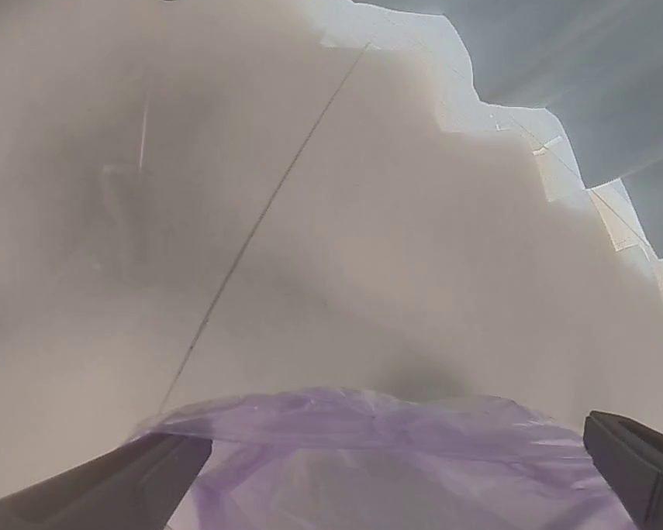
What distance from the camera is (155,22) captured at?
1.053ft

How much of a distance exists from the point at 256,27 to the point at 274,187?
178 millimetres

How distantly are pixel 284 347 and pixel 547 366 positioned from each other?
1.046 ft

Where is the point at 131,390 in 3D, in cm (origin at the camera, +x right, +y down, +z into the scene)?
(-13.8, 8.6, 26.1)

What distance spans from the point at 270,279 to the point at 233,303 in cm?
3.5

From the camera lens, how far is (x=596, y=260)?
1.705 feet

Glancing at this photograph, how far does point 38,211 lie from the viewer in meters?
0.256

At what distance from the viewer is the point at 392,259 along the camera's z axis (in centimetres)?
37.8

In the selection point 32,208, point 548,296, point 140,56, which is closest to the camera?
point 32,208

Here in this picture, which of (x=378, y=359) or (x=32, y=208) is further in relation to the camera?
(x=378, y=359)

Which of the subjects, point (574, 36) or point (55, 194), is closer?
point (55, 194)

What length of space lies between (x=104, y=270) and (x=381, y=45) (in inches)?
15.06

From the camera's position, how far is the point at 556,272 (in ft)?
1.565

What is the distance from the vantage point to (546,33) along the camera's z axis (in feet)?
1.096

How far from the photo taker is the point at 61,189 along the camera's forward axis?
10.45 inches

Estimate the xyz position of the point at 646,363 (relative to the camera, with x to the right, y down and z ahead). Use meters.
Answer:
(0.481, 0.165, 0.504)

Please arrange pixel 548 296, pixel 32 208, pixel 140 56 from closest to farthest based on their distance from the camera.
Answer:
pixel 32 208 → pixel 140 56 → pixel 548 296

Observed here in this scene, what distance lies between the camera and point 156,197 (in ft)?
0.967

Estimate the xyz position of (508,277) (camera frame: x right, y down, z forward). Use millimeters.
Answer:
(205, 16, 440)

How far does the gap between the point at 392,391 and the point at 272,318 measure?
12.5 centimetres

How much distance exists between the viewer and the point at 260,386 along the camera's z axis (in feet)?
0.984

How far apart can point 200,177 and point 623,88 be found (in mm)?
504
